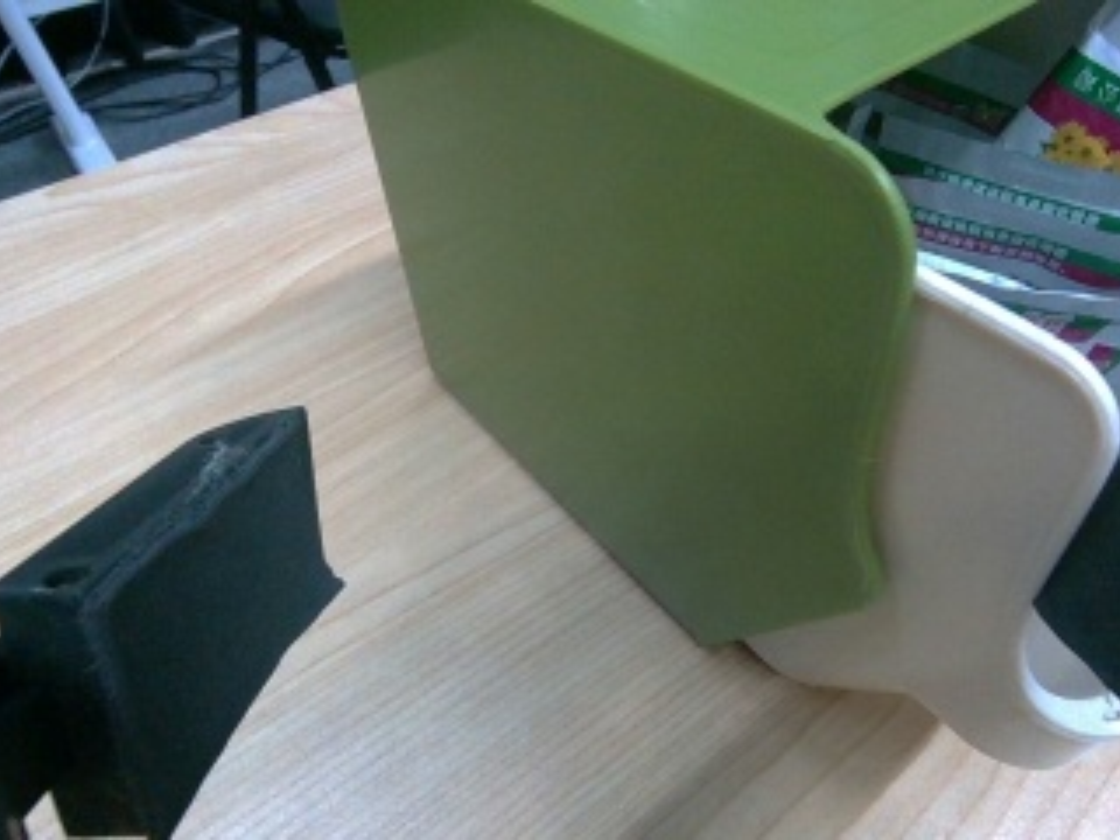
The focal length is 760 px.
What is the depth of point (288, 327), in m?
0.253
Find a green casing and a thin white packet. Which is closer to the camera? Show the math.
Green casing: at (656, 239), depth ≈ 11.0 cm
Thin white packet: at (1048, 253), depth ≈ 15.3 cm
Depths: 11.0 < 15.3
Answer: green casing
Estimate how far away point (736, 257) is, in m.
0.098
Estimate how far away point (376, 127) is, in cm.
17.1
